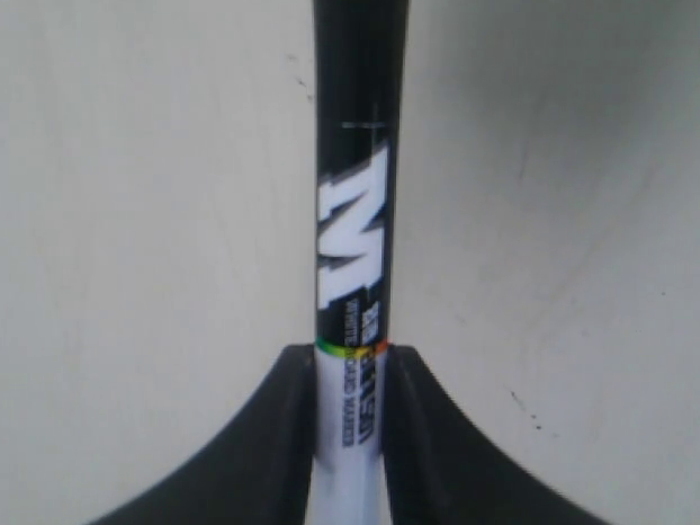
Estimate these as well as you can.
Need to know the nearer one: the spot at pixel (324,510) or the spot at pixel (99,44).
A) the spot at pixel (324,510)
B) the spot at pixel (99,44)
A
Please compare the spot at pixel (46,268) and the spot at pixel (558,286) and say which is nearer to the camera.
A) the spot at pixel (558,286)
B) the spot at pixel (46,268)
A
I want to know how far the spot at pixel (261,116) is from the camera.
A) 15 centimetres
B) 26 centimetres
A
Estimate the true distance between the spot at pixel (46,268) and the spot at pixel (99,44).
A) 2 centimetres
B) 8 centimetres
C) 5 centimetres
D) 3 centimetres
B
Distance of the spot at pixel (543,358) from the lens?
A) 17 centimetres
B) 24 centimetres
A
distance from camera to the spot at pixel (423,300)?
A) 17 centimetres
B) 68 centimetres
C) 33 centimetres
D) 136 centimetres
A
